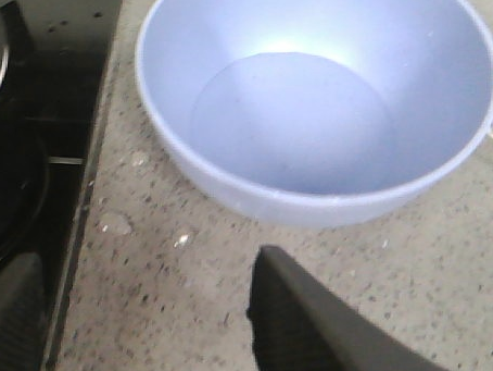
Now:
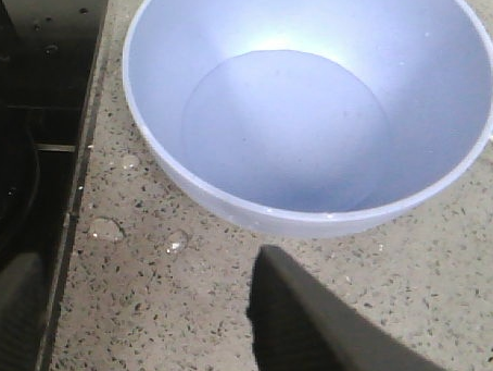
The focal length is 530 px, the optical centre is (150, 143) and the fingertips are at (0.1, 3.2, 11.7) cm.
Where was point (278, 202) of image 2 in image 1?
[286, 187]
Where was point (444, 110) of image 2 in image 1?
[446, 106]
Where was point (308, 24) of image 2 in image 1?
[315, 27]
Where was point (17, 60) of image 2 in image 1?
[32, 64]
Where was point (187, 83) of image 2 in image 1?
[197, 81]
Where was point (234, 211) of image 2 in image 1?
[241, 197]
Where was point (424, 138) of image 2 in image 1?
[427, 134]
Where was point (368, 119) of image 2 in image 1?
[373, 117]
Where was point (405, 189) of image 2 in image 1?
[409, 175]
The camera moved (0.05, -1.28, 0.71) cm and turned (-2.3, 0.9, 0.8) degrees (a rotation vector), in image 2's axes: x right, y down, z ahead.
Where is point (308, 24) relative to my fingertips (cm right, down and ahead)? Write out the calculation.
Same point in image 1: (315, 27)
Lens distortion: small
Corrected for the turn = (315, 27) rotated by (2.3, -0.9, -0.8) degrees = (306, 3)
Disparity in y = 3 - 24 = -21 px
Pixels from centre = 3 - 143 = -140 px
Depth = (focal length * move down - pixels from centre * move ahead) / disparity = (530 * (-1.28) - (-140) * 0.71) / (-21) = (-678.4 - (-99.4)) / (-21) = -579 / (-21) = 27.6 cm
Right of the camera = (x - centre x) * depth / focal length = (308 - 150) * 27.6 / 530 = 8.2 cm
Down from the camera = (y - centre y) * depth / focal length = (24 - 143) * 27.6 / 530 = -6.2 cm
Offset = (right, down, depth) - fingertips = (8.2, -6.2, 27.6) - (0.1, 3.2, 11.7) = (8.1, -9.4, 15.9) cm
If I closed now, would that point be between the fingertips? no
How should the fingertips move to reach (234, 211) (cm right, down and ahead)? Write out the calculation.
Same point in image 1: (241, 197)
Lens distortion: small
Corrected for the turn = (241, 197) rotated by (2.3, -0.9, -0.8) degrees = (233, 174)
Disparity in y = 174 - 211 = -37 px
Pixels from centre = 174 - 143 = 31 px
Depth = (focal length * move down - pixels from centre * move ahead) / disparity = (530 * (-1.28) - 31 * 0.71) / (-37) = (-678.4 - 22.01) / (-37) = -700.41 / (-37) = 18.9 cm
Right of the camera = (x - centre x) * depth / focal length = (234 - 150) * 18.9 / 530 = 3.0 cm
Down from the camera = (y - centre y) * depth / focal length = (211 - 143) * 18.9 / 530 = 2.4 cm
Offset = (right, down, depth) - fingertips = (3.0, 2.4, 18.9) - (0.1, 3.2, 11.7) = (2.9, -0.8, 7.2) cm
If I closed now, would that point be between the fingertips? no
